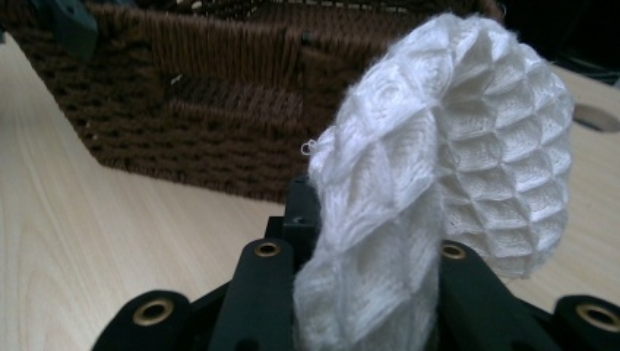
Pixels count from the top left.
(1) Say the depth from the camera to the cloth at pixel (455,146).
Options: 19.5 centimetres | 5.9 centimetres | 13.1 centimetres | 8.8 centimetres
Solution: 8.8 centimetres
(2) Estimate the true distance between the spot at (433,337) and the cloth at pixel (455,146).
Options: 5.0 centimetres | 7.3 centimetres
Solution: 5.0 centimetres
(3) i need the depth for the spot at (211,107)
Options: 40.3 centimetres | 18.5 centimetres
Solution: 18.5 centimetres
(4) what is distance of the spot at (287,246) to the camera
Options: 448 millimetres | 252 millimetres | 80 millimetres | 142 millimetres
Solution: 80 millimetres
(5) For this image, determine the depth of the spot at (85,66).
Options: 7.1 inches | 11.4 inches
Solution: 7.1 inches
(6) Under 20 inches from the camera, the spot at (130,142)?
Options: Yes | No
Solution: Yes
